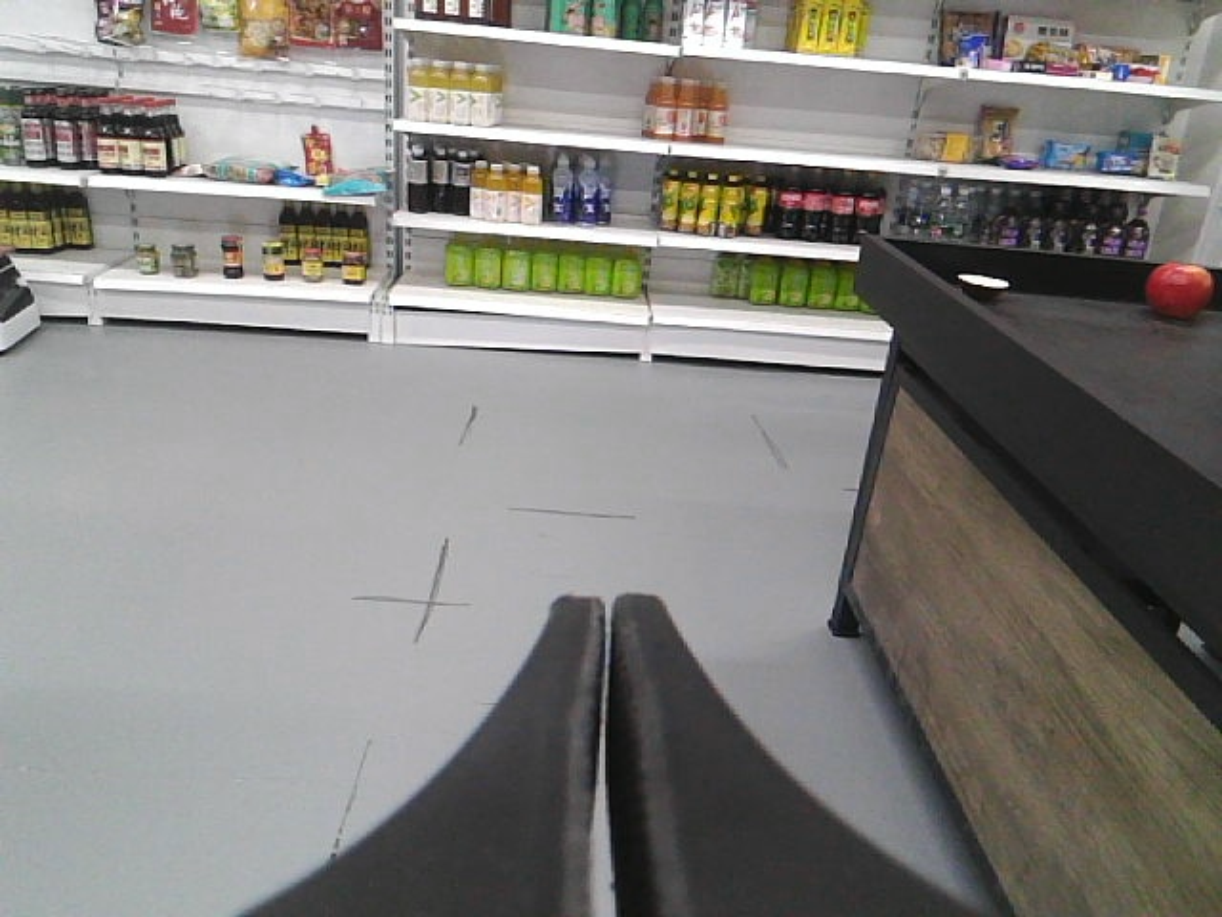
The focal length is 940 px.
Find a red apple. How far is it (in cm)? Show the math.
Location: (1177, 287)
Edges: (1179, 264), (1179, 318)
Size in the image = 318 - 264 = 54 px
Physical size ≈ 9.0 cm
Distance from the camera = focal length · physical size / size in the image = 940 · 9.0 / 54 = 156.7 cm
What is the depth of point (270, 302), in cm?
321.8
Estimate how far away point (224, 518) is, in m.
2.063
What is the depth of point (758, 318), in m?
3.407
